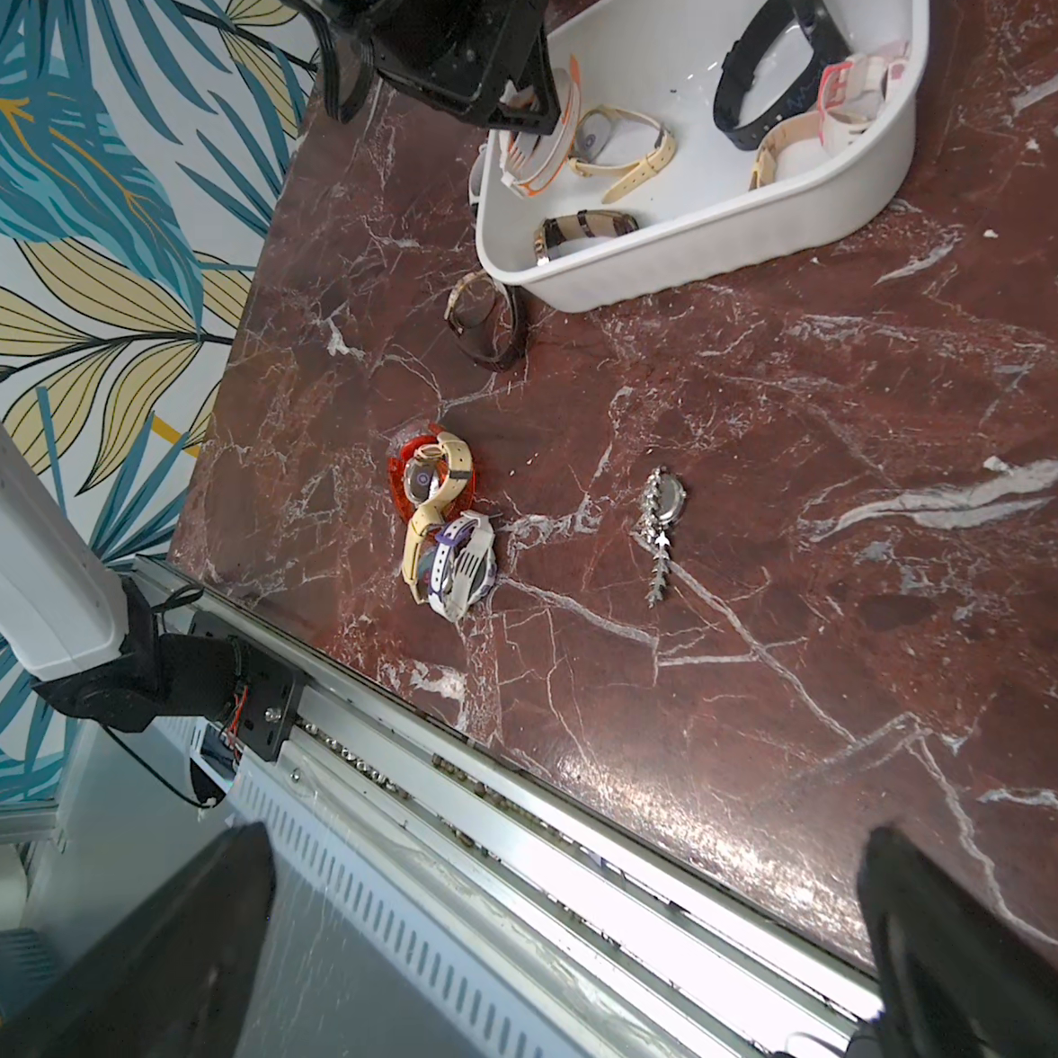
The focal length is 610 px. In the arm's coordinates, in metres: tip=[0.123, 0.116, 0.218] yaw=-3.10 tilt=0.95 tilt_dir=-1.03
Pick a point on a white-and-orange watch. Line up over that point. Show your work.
White-and-orange watch: pixel (545, 155)
Spot straight below the gripper: (834, 782)
Offset right in the picture ≈ -0.115 m
Offset up in the picture ≈ 0.346 m
Picture right, in the arm's axes = (cos(yaw), sin(yaw)) = (cos(-3.10), sin(-3.10)) = (-0.999, -0.042)
Picture up, in the arm's axes = (-sin(yaw), cos(yaw)) = (0.042, -0.999)
Move = offset right × picture right + offset up × picture up = -0.115 × (-0.999, -0.042) + 0.346 × (0.042, -0.999) = (0.129, -0.341) m
Goal = tip + move = (0.123, 0.116) + (0.129, -0.341) = (0.252, -0.225) m
Distance to move = √(0.129² + (-0.341)²) = 0.365 m
Already lined up (within 0.02 m)? 0.365 ≥ 0.02, so no
